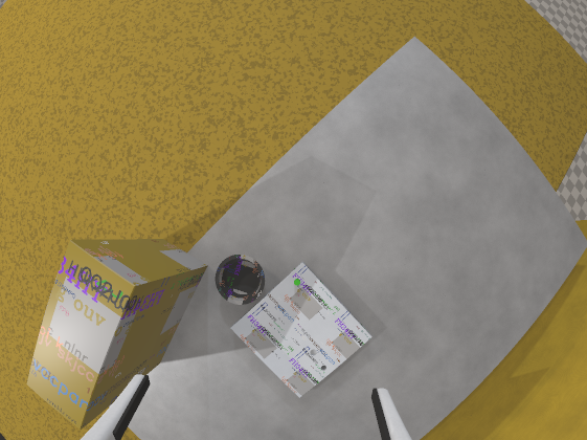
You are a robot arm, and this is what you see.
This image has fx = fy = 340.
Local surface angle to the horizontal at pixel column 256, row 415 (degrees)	0
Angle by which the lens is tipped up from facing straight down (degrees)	4
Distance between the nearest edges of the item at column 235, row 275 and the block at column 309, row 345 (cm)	0.5
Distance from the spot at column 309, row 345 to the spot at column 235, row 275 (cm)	12.2
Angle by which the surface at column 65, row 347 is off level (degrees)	0
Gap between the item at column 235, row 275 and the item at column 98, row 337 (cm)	1.7
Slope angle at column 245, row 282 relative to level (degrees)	0
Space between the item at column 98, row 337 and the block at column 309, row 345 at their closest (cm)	6.3
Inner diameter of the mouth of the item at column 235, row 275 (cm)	5.0
